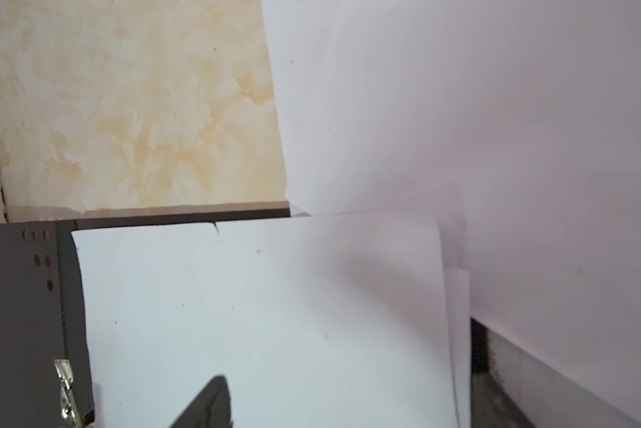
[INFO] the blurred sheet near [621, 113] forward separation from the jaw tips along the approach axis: 2 centimetres
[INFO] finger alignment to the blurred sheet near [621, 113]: 6 centimetres to the right and 6 centimetres up
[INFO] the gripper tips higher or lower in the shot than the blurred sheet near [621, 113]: lower
